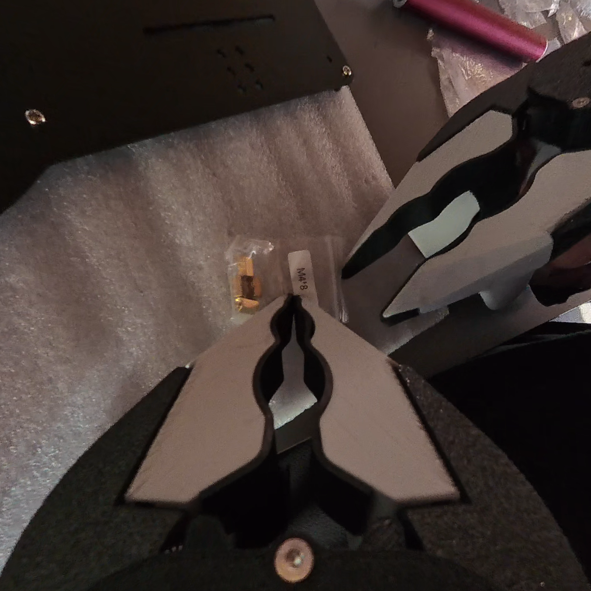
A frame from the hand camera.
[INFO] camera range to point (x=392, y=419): 7.7cm
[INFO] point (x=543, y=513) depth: 5.7cm
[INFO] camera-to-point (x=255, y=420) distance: 7.6cm
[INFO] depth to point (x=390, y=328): 18.1cm
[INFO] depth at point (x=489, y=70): 29.5cm
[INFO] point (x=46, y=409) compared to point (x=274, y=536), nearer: Point (x=46, y=409)
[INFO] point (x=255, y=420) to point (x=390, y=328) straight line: 12.0cm
